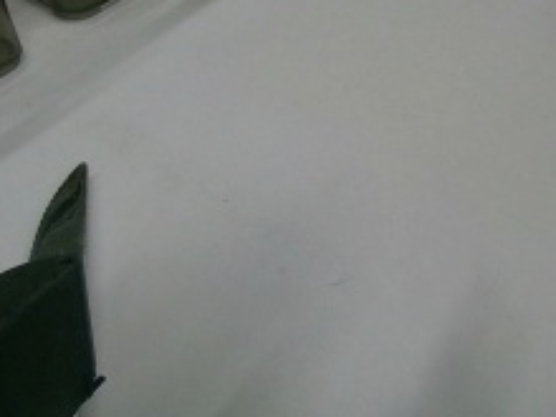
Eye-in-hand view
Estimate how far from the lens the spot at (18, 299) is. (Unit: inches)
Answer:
2.8 inches
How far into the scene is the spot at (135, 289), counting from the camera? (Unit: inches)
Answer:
5.8 inches
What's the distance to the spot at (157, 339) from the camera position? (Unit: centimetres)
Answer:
13.8 centimetres
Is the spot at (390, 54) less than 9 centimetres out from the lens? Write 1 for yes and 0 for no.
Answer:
0
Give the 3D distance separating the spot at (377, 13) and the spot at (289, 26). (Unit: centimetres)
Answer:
4.1 centimetres
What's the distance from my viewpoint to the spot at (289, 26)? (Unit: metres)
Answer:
0.228 metres
